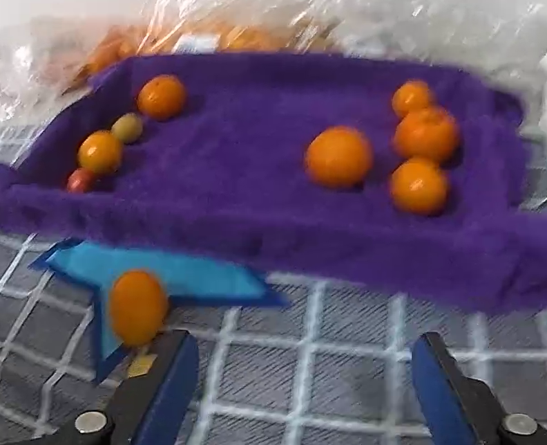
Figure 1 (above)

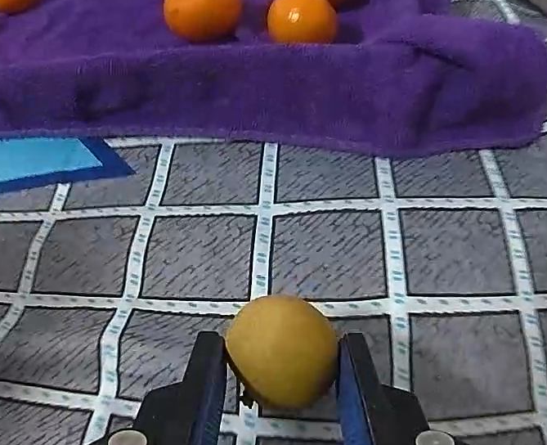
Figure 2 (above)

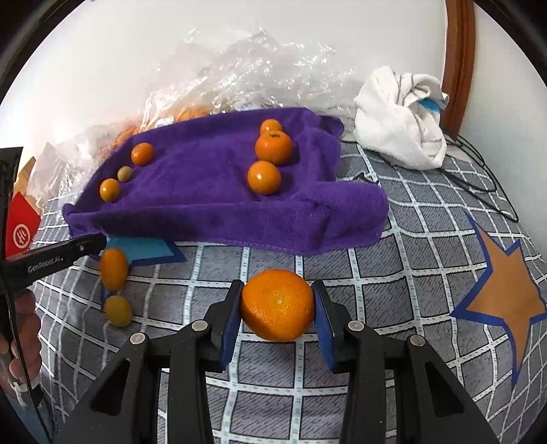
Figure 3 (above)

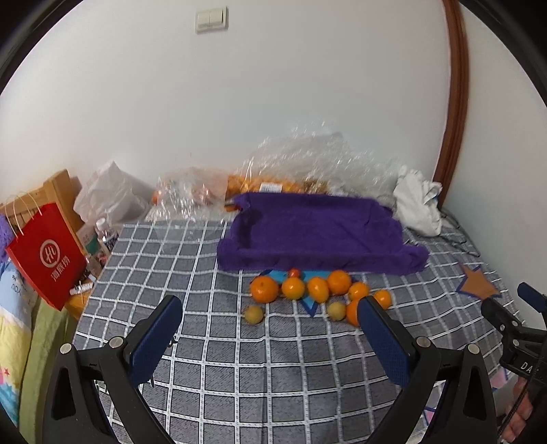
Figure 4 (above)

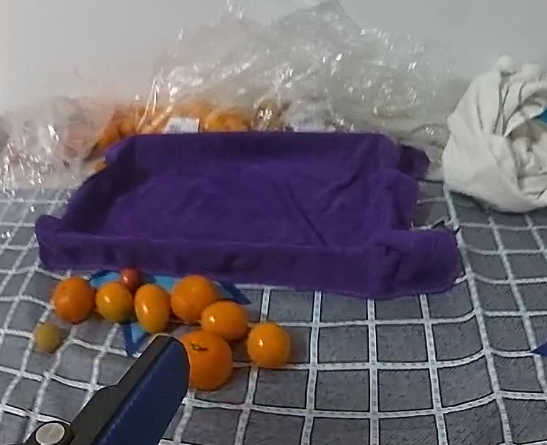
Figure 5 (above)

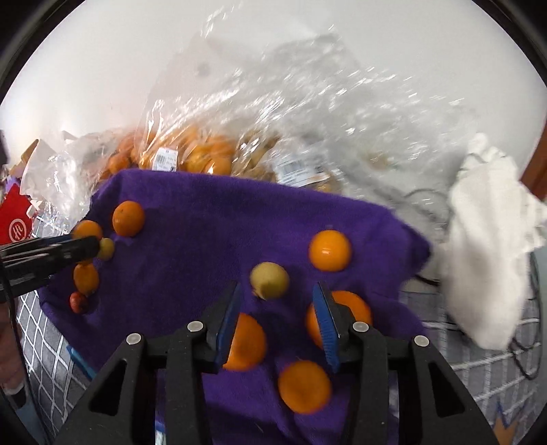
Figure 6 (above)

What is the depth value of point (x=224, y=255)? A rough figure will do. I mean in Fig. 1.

Around 24 centimeters

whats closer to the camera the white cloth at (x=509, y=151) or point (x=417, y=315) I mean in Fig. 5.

Point (x=417, y=315)

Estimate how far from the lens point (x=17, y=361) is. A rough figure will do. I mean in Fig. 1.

Around 20 centimeters

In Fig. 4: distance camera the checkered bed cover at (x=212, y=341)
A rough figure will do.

Around 25 centimeters

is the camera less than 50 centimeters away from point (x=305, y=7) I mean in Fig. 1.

Yes

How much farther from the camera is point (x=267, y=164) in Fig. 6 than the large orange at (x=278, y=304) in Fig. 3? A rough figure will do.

11 centimeters

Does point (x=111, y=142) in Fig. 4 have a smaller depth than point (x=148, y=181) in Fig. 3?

No

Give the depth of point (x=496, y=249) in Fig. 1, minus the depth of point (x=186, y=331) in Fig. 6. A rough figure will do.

12 centimeters

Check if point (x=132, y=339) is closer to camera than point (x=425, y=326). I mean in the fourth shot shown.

Yes

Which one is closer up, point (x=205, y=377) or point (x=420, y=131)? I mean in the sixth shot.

Point (x=205, y=377)

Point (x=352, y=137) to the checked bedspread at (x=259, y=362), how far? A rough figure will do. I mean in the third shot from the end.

Around 61 centimeters

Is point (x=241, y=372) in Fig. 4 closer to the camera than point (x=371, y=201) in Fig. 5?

Yes

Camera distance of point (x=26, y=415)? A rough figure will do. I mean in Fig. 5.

Around 28 centimeters

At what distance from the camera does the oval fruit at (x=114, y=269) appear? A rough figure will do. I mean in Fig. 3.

Around 15 centimeters

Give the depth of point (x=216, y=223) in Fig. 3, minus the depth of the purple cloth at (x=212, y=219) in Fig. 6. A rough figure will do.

-4 centimeters

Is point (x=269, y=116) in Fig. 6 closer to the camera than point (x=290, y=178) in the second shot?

No

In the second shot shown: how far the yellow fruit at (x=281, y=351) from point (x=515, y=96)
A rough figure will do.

Around 14 centimeters

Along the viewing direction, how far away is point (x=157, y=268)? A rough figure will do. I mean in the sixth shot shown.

Around 17 centimeters

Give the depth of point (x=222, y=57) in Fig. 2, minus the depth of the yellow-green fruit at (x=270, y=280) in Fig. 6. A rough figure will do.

4 centimeters

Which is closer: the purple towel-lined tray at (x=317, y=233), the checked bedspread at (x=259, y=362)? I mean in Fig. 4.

The checked bedspread

